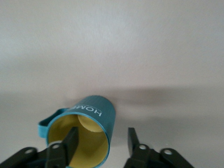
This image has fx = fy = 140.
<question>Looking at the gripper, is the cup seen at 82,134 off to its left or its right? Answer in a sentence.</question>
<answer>The lateral correction needed for the cup seen at 82,134 is to the left.</answer>
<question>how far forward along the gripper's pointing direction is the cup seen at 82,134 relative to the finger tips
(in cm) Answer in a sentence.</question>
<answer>The approach depth from the fingertips to the cup seen at 82,134 is about 6.7 centimetres.</answer>
